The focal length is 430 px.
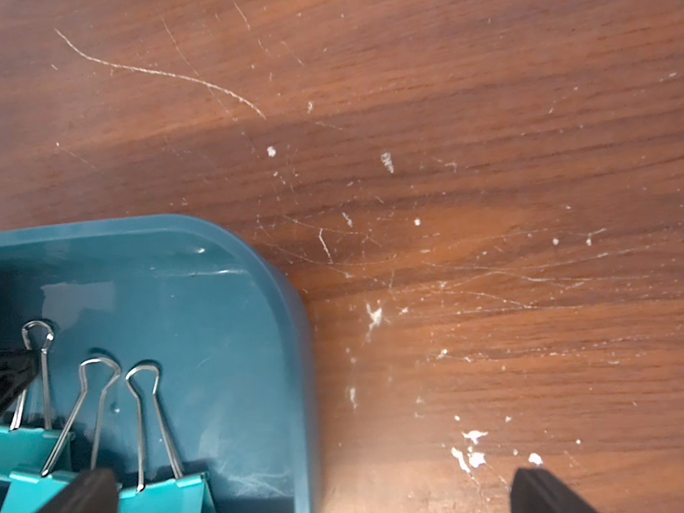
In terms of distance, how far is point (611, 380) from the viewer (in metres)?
0.192

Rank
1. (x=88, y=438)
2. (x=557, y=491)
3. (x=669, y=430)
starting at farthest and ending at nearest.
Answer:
(x=88, y=438) > (x=669, y=430) > (x=557, y=491)

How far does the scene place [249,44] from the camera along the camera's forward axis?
21.7 centimetres

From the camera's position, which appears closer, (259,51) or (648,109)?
(648,109)

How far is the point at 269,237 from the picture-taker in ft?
0.691

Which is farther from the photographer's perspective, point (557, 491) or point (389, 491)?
point (389, 491)

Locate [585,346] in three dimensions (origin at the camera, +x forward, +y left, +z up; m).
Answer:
(0.194, -0.099, -0.035)

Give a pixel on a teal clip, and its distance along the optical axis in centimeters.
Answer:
[26, 452], 21.6 centimeters

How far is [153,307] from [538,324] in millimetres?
182

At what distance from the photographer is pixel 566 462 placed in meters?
0.193

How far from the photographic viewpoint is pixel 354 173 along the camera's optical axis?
208mm

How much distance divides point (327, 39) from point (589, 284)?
15.7cm

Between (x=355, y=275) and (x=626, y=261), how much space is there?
11.0 centimetres

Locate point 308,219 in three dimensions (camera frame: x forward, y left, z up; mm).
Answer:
(209, 17, 17)

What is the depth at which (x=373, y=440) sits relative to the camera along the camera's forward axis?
201 millimetres

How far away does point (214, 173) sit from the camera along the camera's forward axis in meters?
0.216

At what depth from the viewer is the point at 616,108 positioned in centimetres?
19.7

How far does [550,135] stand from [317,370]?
14.2 centimetres
